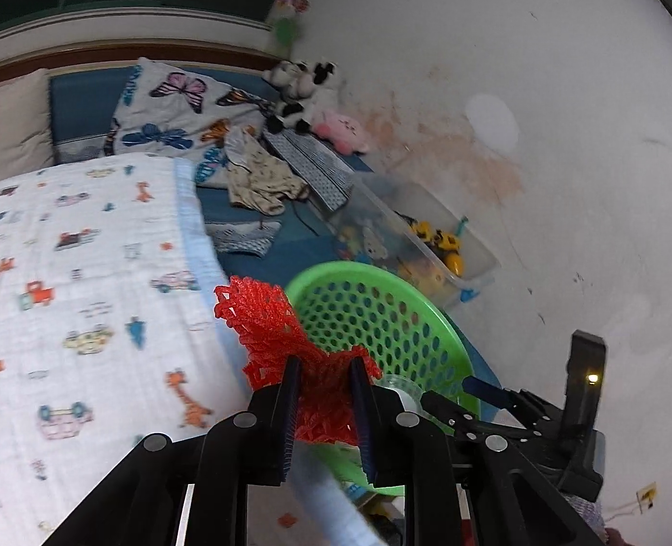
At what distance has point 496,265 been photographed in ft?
2.515

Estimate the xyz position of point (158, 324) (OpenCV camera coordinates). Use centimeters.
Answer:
(-15.1, 4.2, 21.7)

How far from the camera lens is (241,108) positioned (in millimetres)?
963

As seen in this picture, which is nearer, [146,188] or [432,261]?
[146,188]

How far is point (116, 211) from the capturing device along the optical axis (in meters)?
0.281

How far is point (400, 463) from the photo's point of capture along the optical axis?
2.46 inches

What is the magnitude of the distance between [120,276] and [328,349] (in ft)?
1.063

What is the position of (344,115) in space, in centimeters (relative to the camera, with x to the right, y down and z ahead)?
(4.3, -66.5, 112.3)

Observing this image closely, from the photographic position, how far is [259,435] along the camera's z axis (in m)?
0.068

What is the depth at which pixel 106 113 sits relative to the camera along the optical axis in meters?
0.687

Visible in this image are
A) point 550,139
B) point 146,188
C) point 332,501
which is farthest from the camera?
point 550,139

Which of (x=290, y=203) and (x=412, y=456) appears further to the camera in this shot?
(x=290, y=203)

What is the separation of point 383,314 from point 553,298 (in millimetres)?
621

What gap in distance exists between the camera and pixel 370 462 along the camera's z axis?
0.064 meters

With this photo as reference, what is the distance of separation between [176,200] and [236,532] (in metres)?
0.383

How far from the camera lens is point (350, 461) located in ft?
0.627

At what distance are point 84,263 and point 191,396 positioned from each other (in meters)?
0.178

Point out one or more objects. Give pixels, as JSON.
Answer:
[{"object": "crumpled red plastic mesh net", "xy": [297, 347]}]
